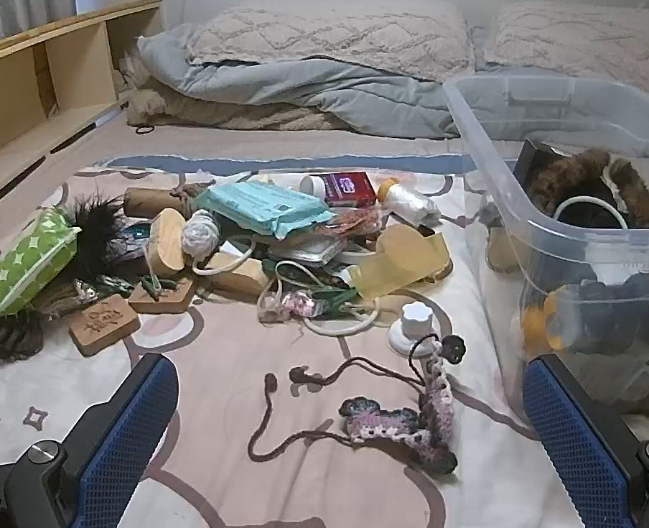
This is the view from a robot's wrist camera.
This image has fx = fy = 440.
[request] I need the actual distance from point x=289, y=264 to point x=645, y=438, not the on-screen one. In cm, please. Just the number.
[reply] 39.0
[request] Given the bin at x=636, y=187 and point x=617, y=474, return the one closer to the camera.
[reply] point x=617, y=474
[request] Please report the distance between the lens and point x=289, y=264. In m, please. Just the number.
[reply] 0.476
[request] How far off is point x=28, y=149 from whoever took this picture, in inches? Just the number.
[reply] 35.6
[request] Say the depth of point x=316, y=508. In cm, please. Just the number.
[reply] 28.0
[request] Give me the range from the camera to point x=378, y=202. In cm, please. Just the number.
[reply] 61.6
